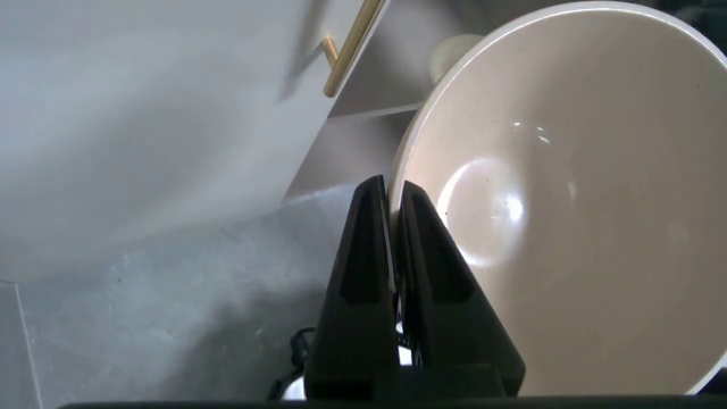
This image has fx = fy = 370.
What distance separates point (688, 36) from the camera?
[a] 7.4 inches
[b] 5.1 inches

b

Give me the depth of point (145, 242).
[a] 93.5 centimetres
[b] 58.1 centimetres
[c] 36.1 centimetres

b

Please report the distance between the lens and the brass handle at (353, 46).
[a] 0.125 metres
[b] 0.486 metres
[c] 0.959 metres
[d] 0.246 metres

d

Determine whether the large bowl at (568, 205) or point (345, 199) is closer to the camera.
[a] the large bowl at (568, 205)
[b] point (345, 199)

a

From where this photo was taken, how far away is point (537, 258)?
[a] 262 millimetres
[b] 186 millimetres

b

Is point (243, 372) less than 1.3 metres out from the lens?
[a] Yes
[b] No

a

